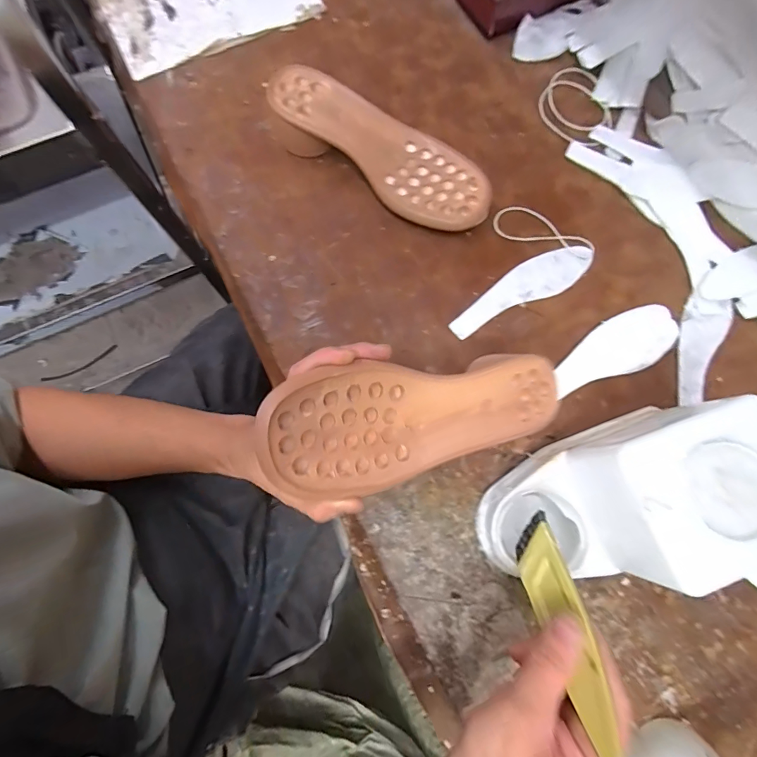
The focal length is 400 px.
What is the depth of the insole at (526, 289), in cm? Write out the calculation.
Edge pixels: (449, 324), (593, 256)
Real span ≈ 16.1 cm
Span in the image = √((593 - 449)² + (324 - 256)²) = 159 px
Distance from the camera = focal length · real span / span in the image = 400 · 16.1 / 159 = 40.5 cm
